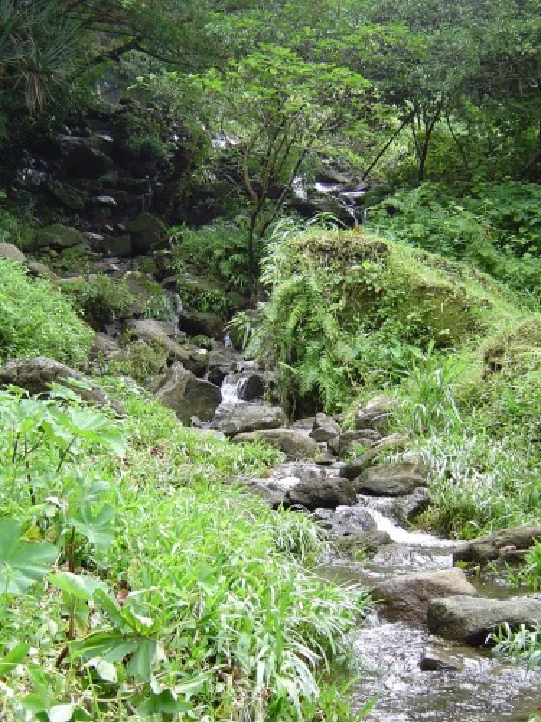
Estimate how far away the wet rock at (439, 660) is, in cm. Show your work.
Opposite edges: (419, 659), (463, 658)
Actual size ≈ 22.7 cm
Apparent size = √((463 - 419)² + (659 - 658)²) = 44 px
Focal length ≈ 770 px
Distance from the camera = focal length · actual size / apparent size = 770 · 22.7 / 44 = 397.2 cm
